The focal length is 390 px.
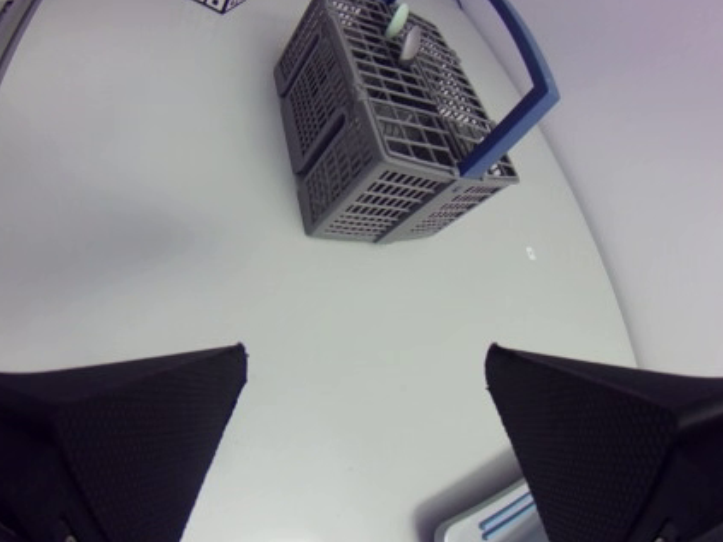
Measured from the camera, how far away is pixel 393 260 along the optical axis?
1.178ft

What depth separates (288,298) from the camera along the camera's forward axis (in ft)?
0.950

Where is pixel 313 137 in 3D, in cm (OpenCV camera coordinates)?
(-3.9, -10.8, 30.2)

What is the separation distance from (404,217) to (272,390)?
16.6 centimetres

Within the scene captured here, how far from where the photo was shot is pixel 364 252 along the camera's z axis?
1.131ft

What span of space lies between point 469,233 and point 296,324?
24.2cm

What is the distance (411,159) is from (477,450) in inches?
10.40

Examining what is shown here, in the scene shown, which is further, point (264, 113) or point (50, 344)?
point (264, 113)

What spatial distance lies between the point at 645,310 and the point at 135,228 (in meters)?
0.768

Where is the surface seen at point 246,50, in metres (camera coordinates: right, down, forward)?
(-0.129, -0.244, 0.369)

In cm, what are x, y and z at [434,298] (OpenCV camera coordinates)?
(7.0, 2.6, 36.7)

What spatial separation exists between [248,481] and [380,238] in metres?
0.222

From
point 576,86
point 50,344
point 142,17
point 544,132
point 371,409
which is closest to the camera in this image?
point 50,344

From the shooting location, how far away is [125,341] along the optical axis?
215 mm

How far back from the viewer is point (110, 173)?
0.246 meters

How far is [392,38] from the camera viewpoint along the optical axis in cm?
29.2

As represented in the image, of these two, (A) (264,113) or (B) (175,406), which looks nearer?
(B) (175,406)

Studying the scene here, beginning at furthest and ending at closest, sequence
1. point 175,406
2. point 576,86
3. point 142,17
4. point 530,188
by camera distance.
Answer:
point 576,86 → point 530,188 → point 142,17 → point 175,406

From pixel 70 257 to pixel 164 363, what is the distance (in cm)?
21.6

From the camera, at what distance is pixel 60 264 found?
0.674 ft

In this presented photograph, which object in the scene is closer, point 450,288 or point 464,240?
point 450,288

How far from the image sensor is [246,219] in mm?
296

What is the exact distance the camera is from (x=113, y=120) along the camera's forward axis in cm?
26.0
